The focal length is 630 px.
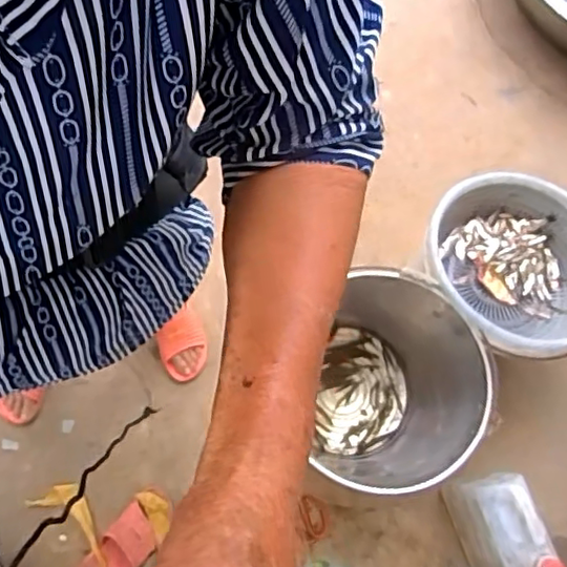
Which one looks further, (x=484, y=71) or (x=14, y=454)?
(x=484, y=71)

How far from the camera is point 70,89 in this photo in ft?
0.683

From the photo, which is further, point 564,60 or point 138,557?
point 564,60

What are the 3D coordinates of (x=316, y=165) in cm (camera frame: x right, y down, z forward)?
(1.5, -5.6, 29.6)

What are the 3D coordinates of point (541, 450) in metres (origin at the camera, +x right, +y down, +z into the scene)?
(0.498, 0.325, 1.318)

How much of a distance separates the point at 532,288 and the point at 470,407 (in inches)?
10.80

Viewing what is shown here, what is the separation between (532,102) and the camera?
4.548 feet

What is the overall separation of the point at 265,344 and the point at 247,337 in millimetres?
10

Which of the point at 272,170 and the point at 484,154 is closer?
the point at 272,170

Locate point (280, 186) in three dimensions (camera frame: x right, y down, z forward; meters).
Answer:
(-0.002, -0.046, 0.292)

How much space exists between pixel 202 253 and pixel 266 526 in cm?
30.5

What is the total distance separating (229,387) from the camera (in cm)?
24.1

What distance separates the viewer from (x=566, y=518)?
1250 millimetres

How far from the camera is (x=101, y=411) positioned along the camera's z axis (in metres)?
1.137

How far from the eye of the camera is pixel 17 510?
3.511ft

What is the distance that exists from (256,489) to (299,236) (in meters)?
0.117

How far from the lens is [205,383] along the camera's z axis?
45.79 inches

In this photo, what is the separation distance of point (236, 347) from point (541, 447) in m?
1.223

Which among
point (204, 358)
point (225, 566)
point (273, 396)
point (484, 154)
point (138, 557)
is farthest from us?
point (484, 154)

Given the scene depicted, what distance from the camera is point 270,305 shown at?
10.18 inches

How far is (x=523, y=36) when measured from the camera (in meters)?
1.446

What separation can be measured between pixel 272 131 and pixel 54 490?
98.9 centimetres

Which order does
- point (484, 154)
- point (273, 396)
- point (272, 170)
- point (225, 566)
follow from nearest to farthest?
point (225, 566) < point (273, 396) < point (272, 170) < point (484, 154)
